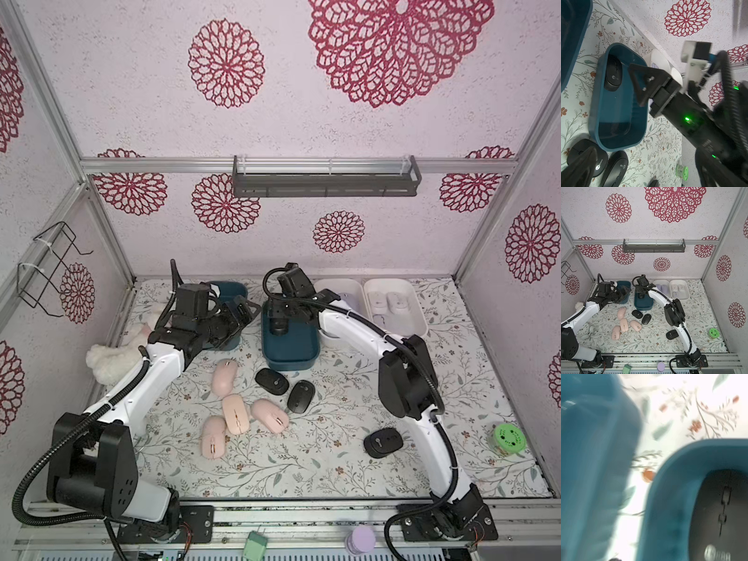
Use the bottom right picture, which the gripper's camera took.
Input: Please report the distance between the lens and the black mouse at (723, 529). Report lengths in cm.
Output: Around 17.7 centimetres.
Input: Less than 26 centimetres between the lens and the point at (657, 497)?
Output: Yes.
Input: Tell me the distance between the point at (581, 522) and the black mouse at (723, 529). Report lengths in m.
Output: Around 0.121 metres.
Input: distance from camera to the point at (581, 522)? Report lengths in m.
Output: Around 0.194 metres.
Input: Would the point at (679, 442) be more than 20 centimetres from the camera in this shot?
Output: Yes.
